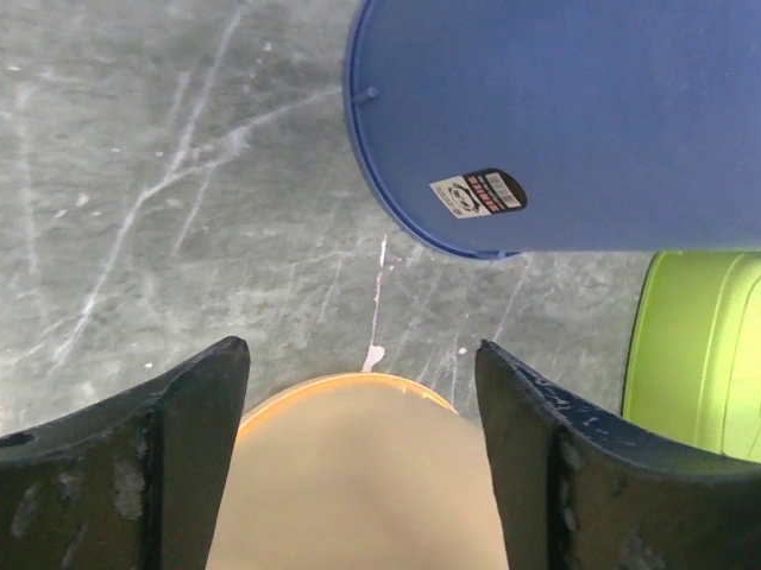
How much further along its pointing direction must the tool tip go to reach the level of the sticker at column 478, row 195 in m? Number only.
0.144
0.083 m forward along the gripper axis — would that still leave it short of the blue bucket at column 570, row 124?
yep
how far left-right is the blue bucket relative to the hand
In m, please.
right 0.086
Which direction and how far sideways to align the fingertips with the sticker at column 478, row 195 in m?
right 0.060
